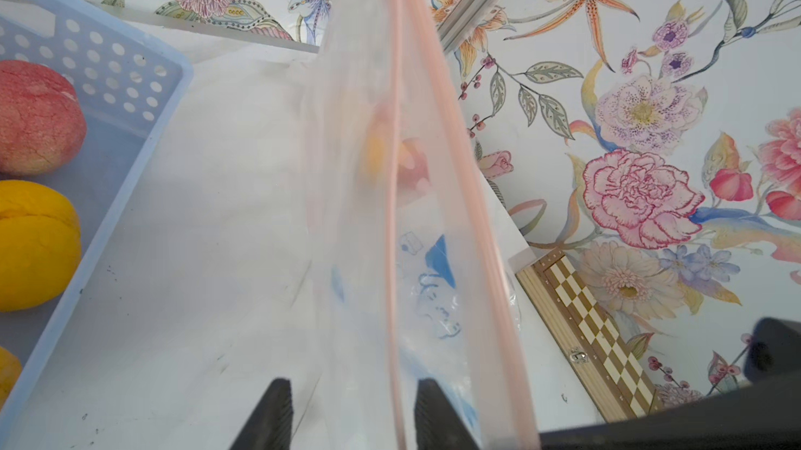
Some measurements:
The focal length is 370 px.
Q1. Coming at the reddish-pink peach at (x=20, y=117) from the side nearest the gripper: is that from the right or left in the image?
A1. Right

Q2. To grab the reddish-pink peach at (x=20, y=117), should the gripper move toward the right or left side of the image?
A2. Left

